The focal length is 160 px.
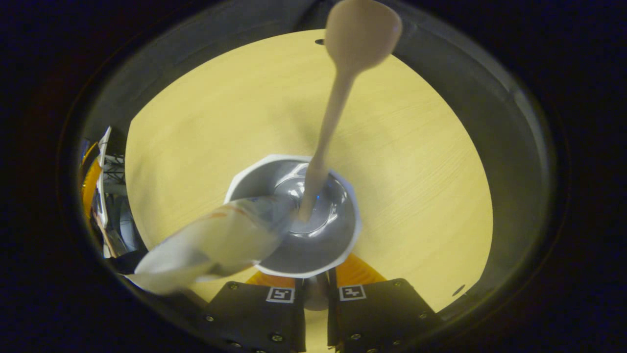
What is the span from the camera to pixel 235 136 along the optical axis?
0.19 m

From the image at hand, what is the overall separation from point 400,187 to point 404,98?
170 millimetres

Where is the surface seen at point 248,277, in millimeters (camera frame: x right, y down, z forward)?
(-92, 153, 165)

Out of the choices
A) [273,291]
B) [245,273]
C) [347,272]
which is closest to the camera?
[273,291]

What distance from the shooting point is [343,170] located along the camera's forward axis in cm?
18.4

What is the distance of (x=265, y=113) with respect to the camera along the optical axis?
0.620 feet

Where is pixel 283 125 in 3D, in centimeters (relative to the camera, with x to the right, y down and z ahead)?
(-4.0, -8.0, 18.8)

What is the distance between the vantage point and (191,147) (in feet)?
0.60

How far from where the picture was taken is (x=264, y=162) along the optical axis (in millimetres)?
80

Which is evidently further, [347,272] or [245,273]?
[245,273]

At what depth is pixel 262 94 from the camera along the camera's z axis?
0.631 feet

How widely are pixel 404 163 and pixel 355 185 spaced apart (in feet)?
0.26

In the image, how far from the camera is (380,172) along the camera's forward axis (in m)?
0.18

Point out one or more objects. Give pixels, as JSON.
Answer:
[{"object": "white cup", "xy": [303, 230]}, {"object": "toothbrush", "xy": [338, 93]}, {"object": "toothpaste", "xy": [216, 245]}]

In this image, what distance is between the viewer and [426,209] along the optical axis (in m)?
0.18

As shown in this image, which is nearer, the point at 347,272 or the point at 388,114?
the point at 347,272

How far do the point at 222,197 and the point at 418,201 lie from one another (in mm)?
264

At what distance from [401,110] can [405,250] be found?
0.24 m
